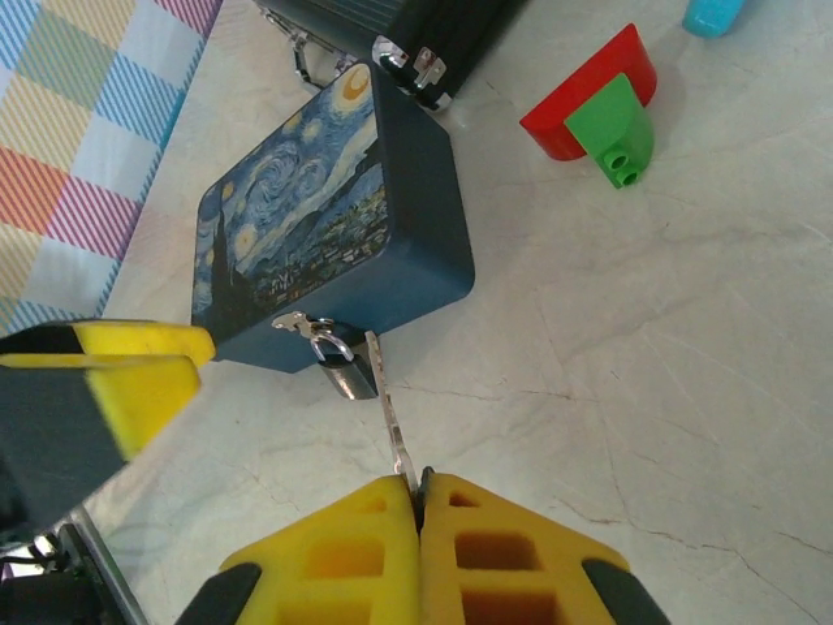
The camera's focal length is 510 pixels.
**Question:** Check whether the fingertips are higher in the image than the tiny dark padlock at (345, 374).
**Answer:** No.

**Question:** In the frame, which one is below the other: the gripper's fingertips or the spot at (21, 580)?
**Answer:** In the frame, the spot at (21, 580) is below the gripper's fingertips.

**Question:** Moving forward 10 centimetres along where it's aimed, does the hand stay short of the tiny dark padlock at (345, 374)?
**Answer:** yes

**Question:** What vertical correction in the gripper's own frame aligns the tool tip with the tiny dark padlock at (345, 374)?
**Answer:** Shift 8.8 centimetres down.

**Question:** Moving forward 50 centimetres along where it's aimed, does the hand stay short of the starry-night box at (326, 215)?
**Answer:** no

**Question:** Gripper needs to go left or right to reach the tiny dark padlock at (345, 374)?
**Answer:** For the tiny dark padlock at (345, 374), it's left.

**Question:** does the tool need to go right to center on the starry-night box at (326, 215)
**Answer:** no

